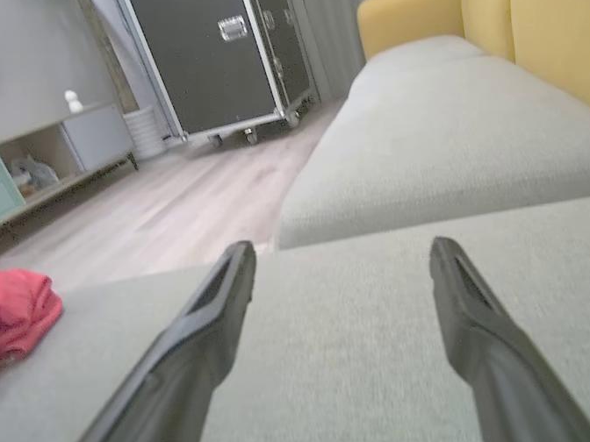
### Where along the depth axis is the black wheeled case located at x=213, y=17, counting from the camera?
97.2 inches

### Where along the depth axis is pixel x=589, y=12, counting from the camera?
28.5 inches

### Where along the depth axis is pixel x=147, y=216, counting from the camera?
80.5 inches

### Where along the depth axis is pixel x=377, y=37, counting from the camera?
100.7 inches

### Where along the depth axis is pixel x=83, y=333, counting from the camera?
16.5 inches

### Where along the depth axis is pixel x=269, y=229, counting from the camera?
58.7 inches

